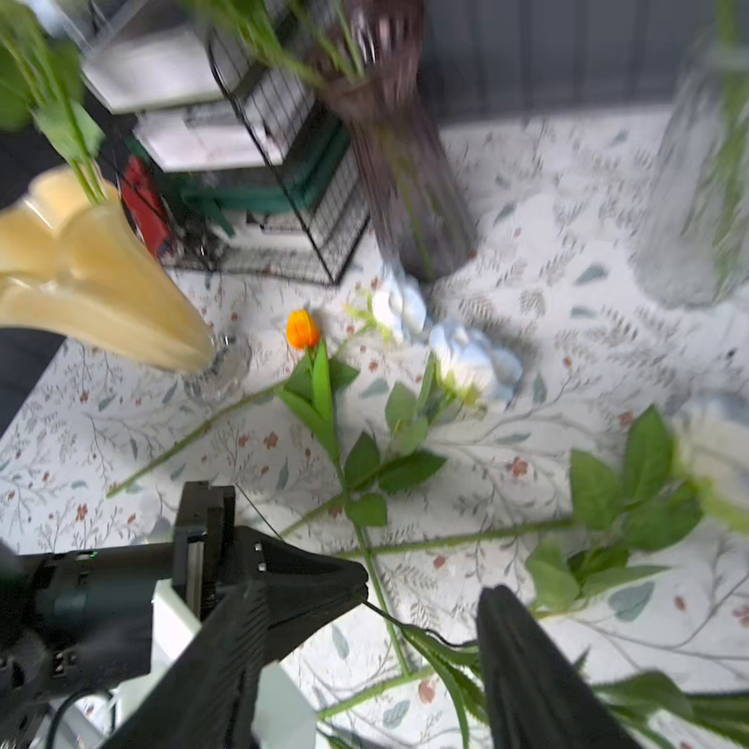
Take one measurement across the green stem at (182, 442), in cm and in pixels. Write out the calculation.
Physical size: about 23.5 cm
Edges: (111, 488), (281, 380)
Apparent size = sqrt((281 - 111)^2 + (488 - 380)^2) = 201 px
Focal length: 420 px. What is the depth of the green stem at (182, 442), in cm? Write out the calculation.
Distance = focal length * physical size / apparent size = 420 * 23.5 / 201 = 49.1 cm
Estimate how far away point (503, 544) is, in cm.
31.9
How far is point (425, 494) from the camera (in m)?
0.357
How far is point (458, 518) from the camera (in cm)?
33.8
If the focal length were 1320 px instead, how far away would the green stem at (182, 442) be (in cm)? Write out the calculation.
Distance = focal length * physical size / apparent size = 1320 * 23.5 / 201 = 154.3 cm
